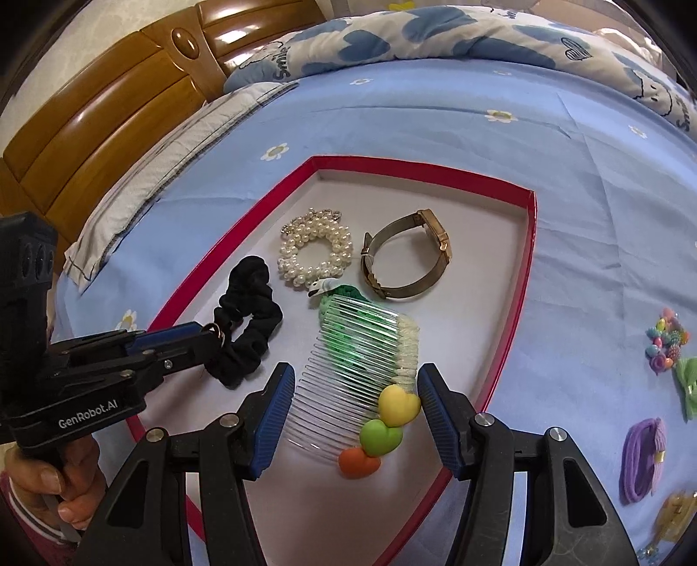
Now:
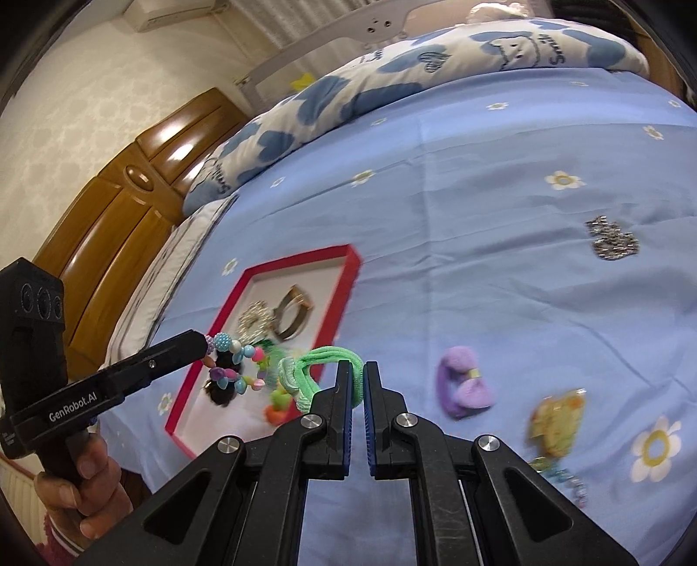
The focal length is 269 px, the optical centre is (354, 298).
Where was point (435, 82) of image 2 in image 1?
[569, 69]
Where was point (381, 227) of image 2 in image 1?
[550, 189]
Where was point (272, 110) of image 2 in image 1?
[370, 16]
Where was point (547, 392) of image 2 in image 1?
out of view
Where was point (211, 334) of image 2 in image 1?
[231, 241]
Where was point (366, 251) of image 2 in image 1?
hidden
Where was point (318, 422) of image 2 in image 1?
on the gripper
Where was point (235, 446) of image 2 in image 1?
on the gripper
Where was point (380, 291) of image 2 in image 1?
[566, 285]
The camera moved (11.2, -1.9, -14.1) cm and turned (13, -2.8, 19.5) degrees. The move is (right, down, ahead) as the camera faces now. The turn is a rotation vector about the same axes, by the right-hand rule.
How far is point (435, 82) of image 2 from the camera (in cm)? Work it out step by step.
In image 1: (569, 69)
Lens distortion: too large to triangulate
Estimated depth ~ 54.7 cm
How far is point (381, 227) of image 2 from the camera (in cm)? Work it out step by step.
In image 1: (550, 189)
Lens distortion: too large to triangulate
Estimated depth ~ 33.3 cm
